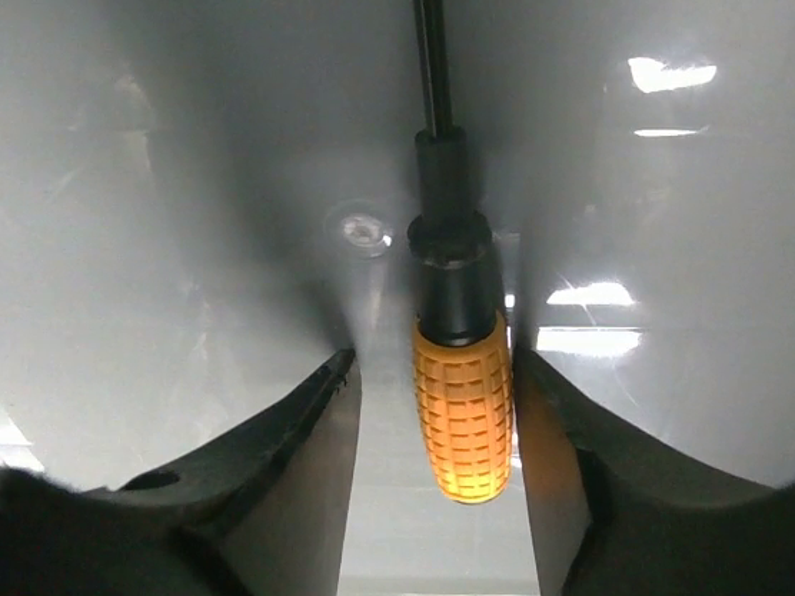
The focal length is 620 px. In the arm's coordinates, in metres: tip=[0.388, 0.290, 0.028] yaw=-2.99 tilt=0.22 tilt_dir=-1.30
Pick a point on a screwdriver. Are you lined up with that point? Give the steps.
Screwdriver: at (462, 405)
Spot straight below the gripper: (439, 362)
Error right in the picture ~ 0.005 m
Error up in the picture ~ 0.002 m
Picture right, in the arm's axes = (cos(yaw), sin(yaw)) = (cos(-2.99), sin(-2.99)) = (-0.989, -0.151)
Picture up, in the arm's axes = (-sin(yaw), cos(yaw)) = (0.151, -0.989)
Move = error right * picture right + error up * picture up = 0.005 * (-0.989, -0.151) + 0.002 * (0.151, -0.989) = (-0.005, -0.003) m
New position = tip + move = (0.388, 0.290) + (-0.005, -0.003) = (0.383, 0.287) m
Length of the move = sqrt((-0.005)**2 + (-0.003)**2) = 0.006 m
Lined up (within 0.02 m)? 0.006 < 0.02, so yes
